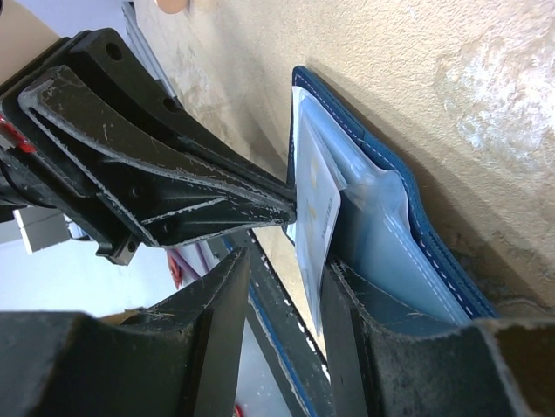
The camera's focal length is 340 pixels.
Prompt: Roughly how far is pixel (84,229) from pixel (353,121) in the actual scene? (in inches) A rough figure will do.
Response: 6

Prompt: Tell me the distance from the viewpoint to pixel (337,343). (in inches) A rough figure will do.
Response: 4

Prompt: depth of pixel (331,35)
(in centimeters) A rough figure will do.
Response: 13

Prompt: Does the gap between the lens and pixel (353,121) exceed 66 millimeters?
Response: Yes

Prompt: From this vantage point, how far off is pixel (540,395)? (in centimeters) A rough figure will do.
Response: 3

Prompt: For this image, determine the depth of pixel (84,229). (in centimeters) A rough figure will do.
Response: 18

